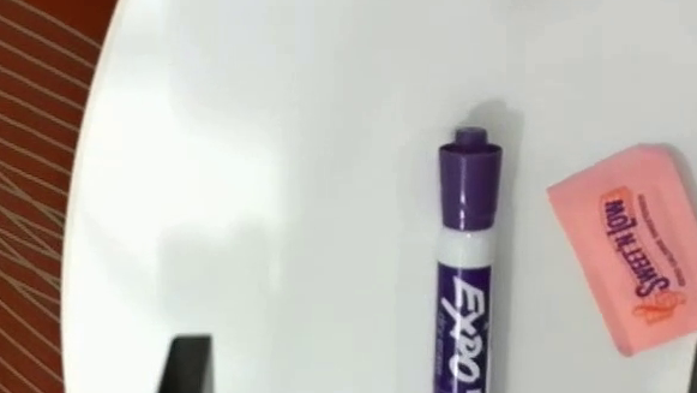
> Estimate the distance between the camera and point 419,278.
Point 419,278 sits about 10.9 in away.
> Locate the white table and estimate the distance from the camera (inches).
312,134, 10.2 in
> depth from camera for point 283,135
Roughly 10.2 in from the viewpoint.
